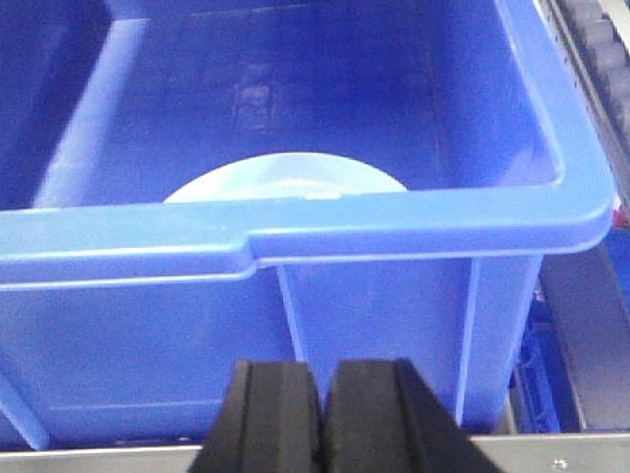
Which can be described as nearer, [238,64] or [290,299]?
[290,299]

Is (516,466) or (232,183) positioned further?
(232,183)

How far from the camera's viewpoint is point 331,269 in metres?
0.245

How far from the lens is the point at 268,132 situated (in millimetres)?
537

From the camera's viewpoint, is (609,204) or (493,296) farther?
(493,296)

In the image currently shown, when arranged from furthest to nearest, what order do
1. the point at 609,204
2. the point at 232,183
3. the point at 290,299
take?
the point at 232,183
the point at 290,299
the point at 609,204

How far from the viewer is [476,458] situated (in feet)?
0.273

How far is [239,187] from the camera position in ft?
1.441

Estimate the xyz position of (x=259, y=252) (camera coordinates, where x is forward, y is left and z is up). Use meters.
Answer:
(0.227, 0.018, -0.005)

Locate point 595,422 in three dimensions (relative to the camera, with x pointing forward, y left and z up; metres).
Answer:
(0.325, -0.129, -0.085)

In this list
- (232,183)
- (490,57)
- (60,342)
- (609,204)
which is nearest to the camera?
(609,204)

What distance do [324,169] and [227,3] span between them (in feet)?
0.935

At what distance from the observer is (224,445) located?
89 millimetres

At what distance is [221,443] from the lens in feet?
0.294

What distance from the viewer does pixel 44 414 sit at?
0.328 meters

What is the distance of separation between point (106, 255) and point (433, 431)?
0.519 ft

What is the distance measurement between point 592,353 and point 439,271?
14.5 centimetres

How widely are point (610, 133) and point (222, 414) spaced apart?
495 millimetres

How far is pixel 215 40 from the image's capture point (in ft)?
2.074

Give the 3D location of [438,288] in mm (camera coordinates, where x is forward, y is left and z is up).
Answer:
(254, -45, -19)

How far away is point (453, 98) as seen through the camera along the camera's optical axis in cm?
44.8

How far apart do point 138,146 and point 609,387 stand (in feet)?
1.229

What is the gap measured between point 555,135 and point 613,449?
170 mm
